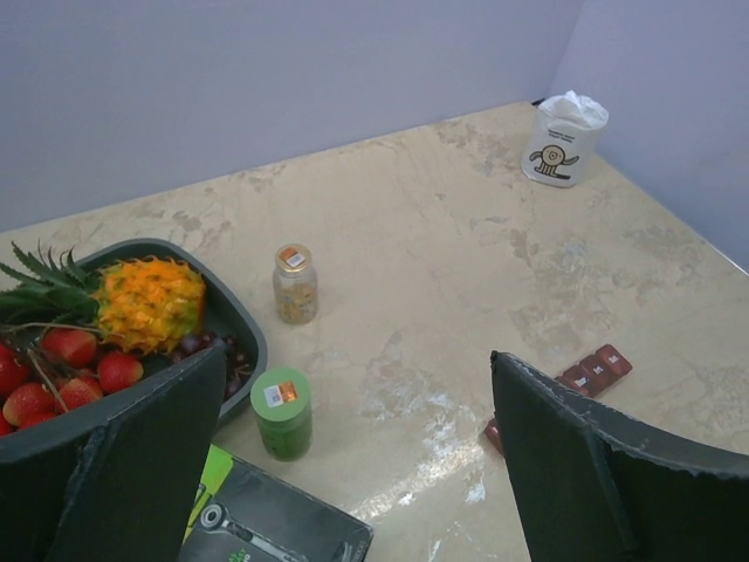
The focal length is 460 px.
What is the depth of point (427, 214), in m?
0.688
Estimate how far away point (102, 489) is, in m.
0.081
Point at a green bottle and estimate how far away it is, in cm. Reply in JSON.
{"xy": [279, 397], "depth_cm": 37.8}
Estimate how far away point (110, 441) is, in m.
0.084
